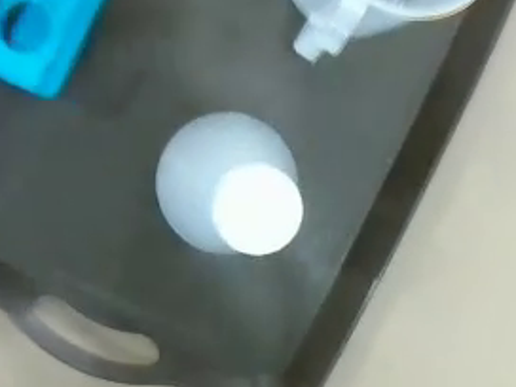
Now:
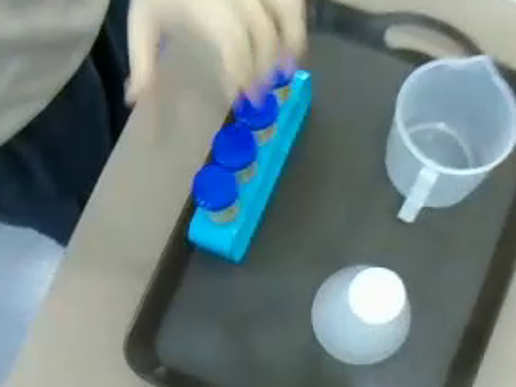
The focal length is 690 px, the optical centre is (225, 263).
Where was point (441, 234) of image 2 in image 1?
[350, 76]
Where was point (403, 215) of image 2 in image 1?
[300, 47]
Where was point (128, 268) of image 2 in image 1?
out of view
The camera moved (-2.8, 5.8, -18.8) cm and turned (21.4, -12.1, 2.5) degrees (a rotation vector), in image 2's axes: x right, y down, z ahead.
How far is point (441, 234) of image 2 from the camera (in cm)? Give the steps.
Match in image 1: (350, 76)
Lens distortion: too large to triangulate
Depth by eye ≈ 59.3 cm
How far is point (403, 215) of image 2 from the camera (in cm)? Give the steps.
Match in image 1: (300, 47)
Lens distortion: too large to triangulate
Depth by eye ≈ 55.7 cm
